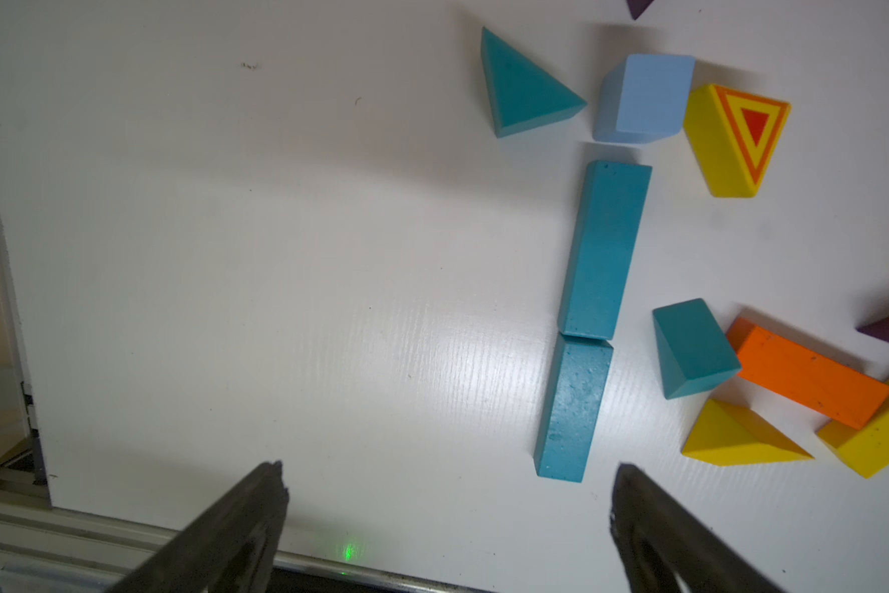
[request] Would you say the orange bar is left or right of the gripper?
[reply] right
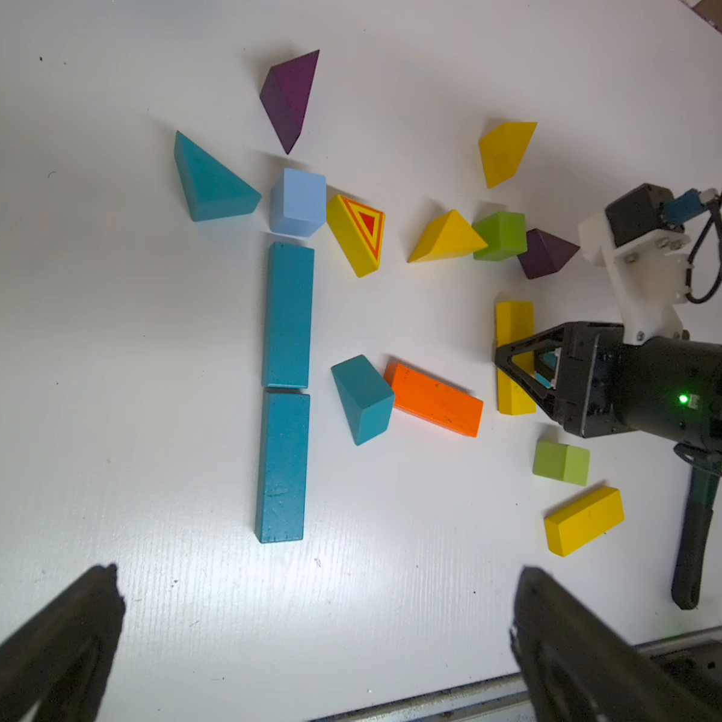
[request] Would you say the orange bar is left or right of the gripper?
[reply] right
